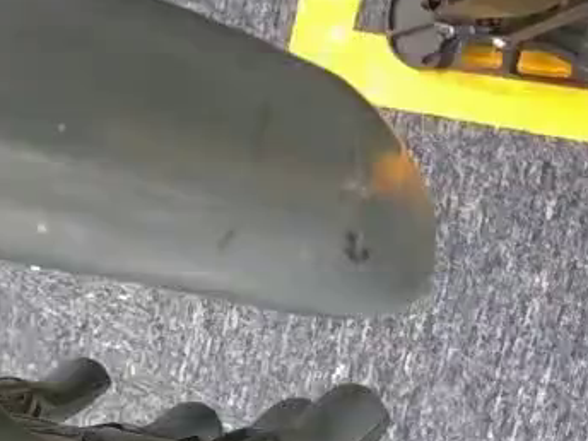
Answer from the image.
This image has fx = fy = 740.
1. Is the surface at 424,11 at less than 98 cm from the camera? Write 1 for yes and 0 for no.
1
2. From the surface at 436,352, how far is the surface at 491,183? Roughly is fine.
14 cm
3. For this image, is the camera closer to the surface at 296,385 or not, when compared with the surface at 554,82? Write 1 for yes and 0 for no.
0
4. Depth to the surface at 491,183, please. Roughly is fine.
60 cm
